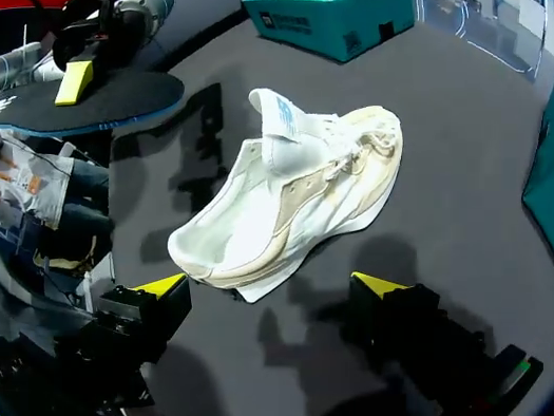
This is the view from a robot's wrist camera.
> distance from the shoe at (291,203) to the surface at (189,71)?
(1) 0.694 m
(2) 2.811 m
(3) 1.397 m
(1)
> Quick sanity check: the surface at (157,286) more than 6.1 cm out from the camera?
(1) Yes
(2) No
(1)
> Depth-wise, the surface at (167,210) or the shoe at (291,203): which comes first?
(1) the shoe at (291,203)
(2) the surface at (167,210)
(1)
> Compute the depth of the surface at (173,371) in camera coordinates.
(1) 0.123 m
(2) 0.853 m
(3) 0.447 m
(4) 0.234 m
(4)
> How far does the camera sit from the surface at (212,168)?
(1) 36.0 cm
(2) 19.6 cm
(1)
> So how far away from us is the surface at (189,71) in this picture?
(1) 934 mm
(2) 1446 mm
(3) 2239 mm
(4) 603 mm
(4)
